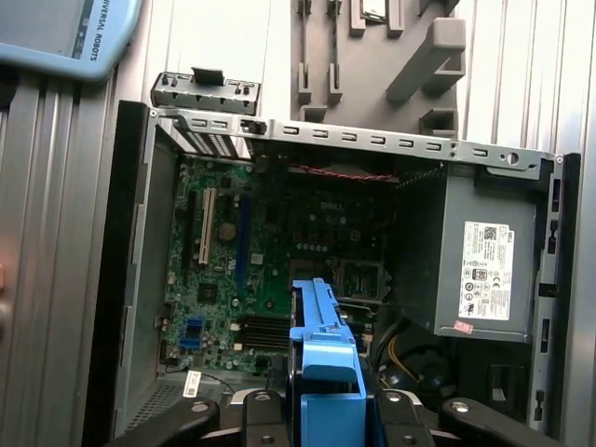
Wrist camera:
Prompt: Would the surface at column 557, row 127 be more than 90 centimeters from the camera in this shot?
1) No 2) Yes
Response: 1

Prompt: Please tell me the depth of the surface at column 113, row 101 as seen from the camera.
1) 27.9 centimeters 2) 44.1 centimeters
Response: 2

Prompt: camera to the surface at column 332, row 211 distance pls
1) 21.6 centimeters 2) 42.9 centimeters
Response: 2

